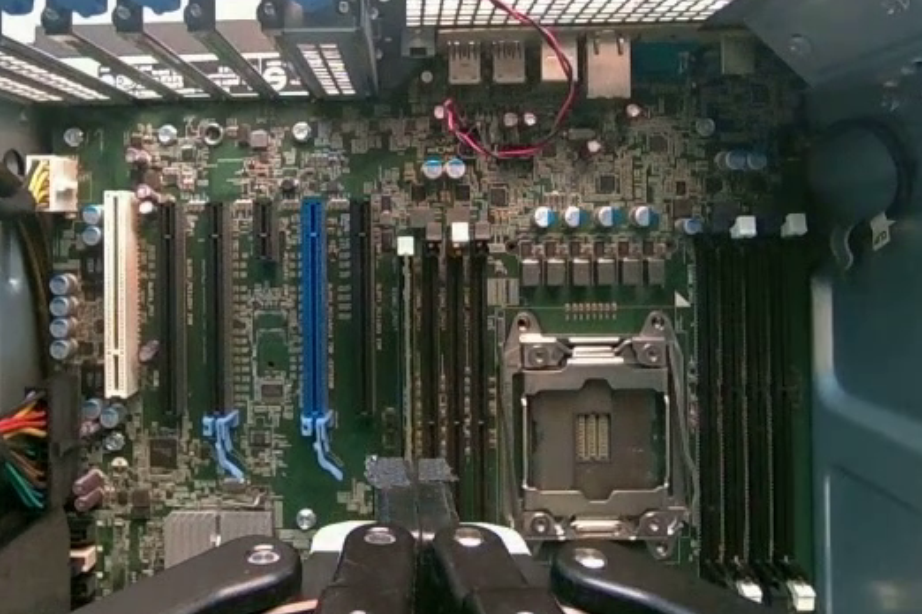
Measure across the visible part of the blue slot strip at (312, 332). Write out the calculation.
Actual size ~ 11.1 cm
Edges: (304, 200), (322, 467)
Size in pixels = sqrt((322 - 304)**2 + (467 - 200)**2) = 268 px
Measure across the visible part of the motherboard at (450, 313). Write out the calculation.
Actual size ~ 32.3 cm
Edges: (55, 318), (807, 310)
Size in pixels = sqrt((807 - 55)**2 + (318 - 310)**2) = 752 px
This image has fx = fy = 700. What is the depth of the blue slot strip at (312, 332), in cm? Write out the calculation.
Distance = focal length * actual size / size in pixels = 700 * 11.1 / 268 = 29.0 cm
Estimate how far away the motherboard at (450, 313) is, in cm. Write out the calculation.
Distance = focal length * actual size / size in pixels = 700 * 32.3 / 752 = 30.1 cm
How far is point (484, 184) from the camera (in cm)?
30.0
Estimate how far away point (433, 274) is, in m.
0.30
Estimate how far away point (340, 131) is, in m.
0.30
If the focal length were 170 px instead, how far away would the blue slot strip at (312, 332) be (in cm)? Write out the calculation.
Distance = focal length * actual size / size in pixels = 170 * 11.1 / 268 = 7.0 cm
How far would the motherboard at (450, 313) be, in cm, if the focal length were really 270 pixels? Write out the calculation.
Distance = focal length * actual size / size in pixels = 270 * 32.3 / 752 = 11.6 cm
